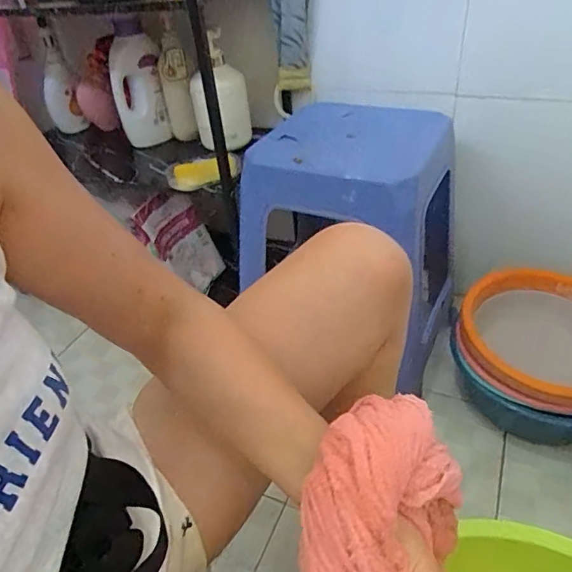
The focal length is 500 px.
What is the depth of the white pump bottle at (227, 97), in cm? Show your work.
Endpoints: (208, 29), (232, 151)
Physical size ≈ 22.8 cm
Size in the image = sqrt((232 - 208)^2 + (151 - 29)^2) = 124 px
Distance = focal length * physical size / size in the image = 500 * 22.8 / 124 = 91.9 cm
